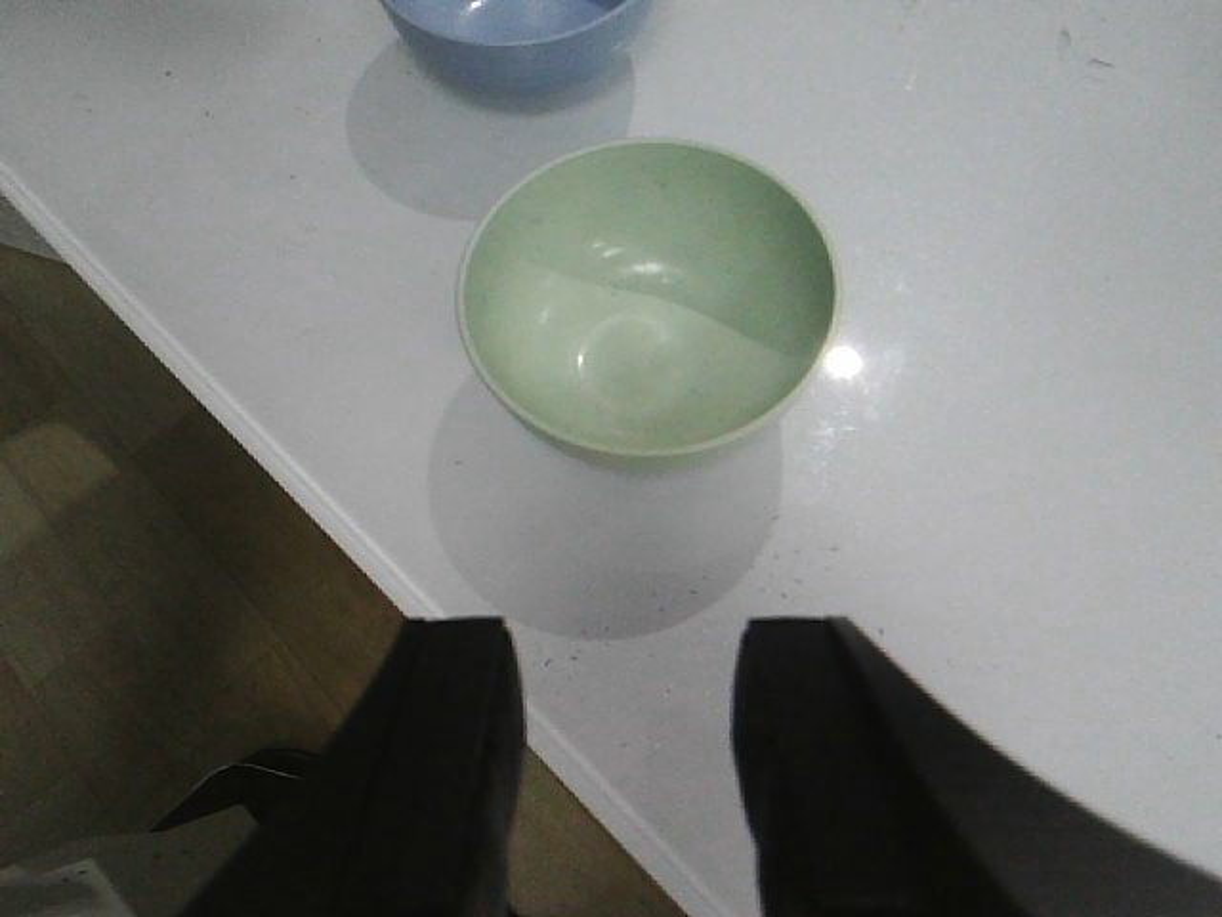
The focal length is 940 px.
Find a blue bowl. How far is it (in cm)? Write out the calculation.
Pixel: (489, 46)
Opposite edges: (411, 47), (625, 47)
Apparent size = 625 - 411 = 214 px
True size ≈ 9.5 cm
Depth = focal length * true size / apparent size = 940 * 9.5 / 214 = 41.7 cm
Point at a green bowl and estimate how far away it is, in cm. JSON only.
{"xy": [646, 287], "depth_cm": 38.9}
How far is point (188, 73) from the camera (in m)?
0.480
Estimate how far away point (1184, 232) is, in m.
0.426
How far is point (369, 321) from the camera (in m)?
0.408
